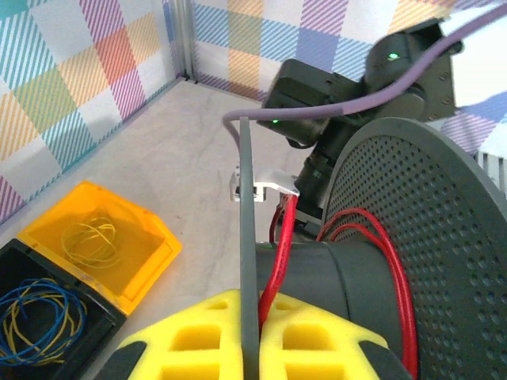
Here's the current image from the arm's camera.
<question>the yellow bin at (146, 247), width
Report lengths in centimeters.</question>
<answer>12.2 cm</answer>
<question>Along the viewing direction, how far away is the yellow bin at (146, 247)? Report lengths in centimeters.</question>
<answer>49.1 cm</answer>
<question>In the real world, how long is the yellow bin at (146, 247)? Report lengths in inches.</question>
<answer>7.3 in</answer>
